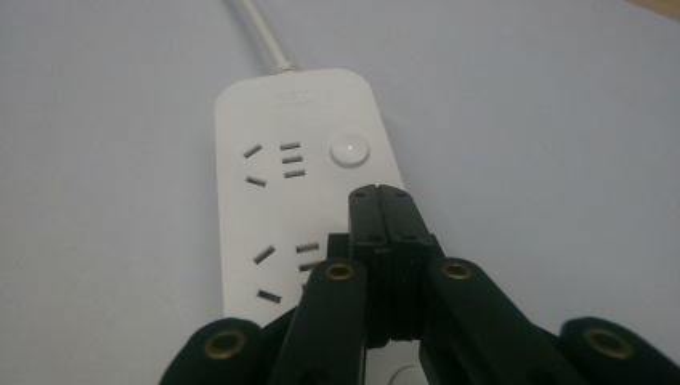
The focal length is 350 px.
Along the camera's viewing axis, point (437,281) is 2.6 in out.
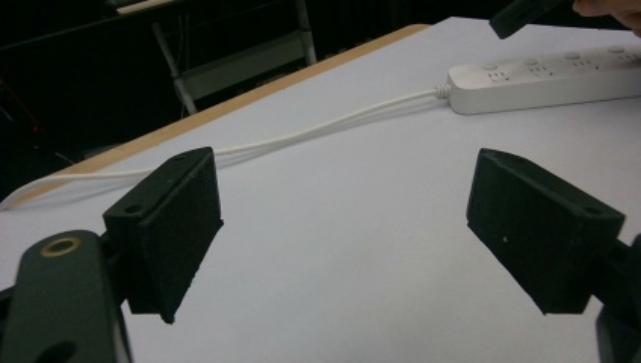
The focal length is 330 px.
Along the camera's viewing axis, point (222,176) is 13.9 in out.
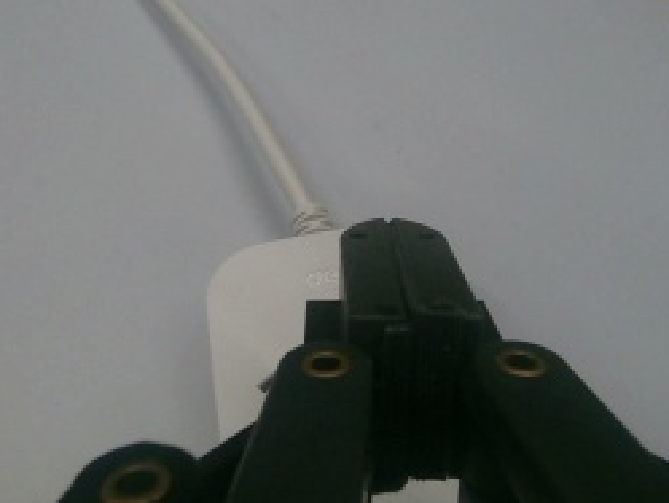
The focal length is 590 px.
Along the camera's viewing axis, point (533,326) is 7.3 in out.
